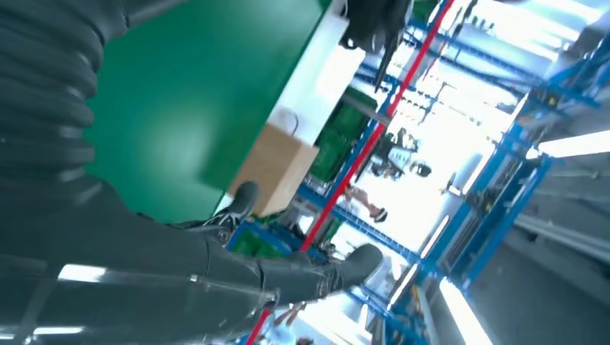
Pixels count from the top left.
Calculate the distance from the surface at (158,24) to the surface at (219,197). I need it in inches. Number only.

17.9

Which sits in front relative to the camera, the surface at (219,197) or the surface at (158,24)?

surface at (158,24)

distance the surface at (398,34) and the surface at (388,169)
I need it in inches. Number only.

131.8

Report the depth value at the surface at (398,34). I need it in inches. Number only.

33.0

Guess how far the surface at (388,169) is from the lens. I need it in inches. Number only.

159.9

